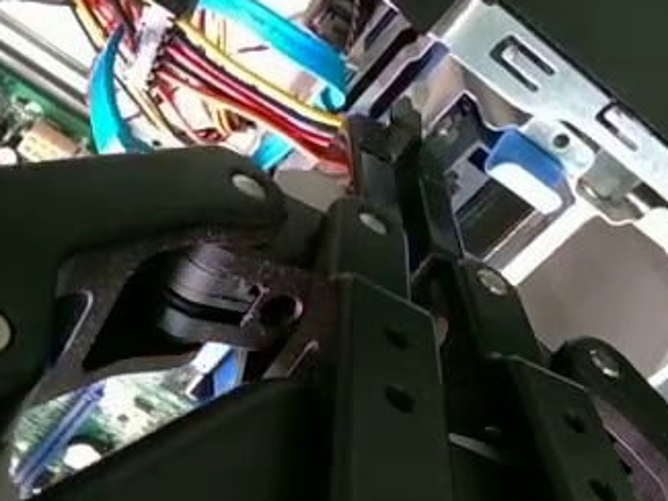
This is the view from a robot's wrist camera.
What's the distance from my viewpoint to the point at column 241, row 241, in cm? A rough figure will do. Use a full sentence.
The distance between the lens and the point at column 241, row 241 is 11 cm.

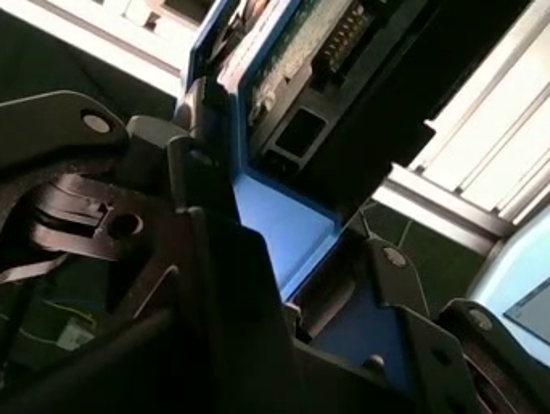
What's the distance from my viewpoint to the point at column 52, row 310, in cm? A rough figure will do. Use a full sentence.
The distance between the lens and the point at column 52, row 310 is 165 cm.

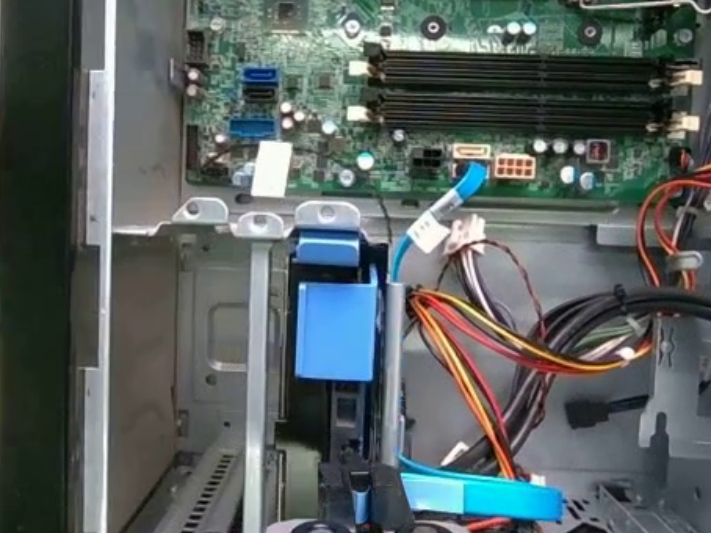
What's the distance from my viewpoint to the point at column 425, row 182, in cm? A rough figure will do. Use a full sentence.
The distance between the lens and the point at column 425, row 182 is 31 cm.

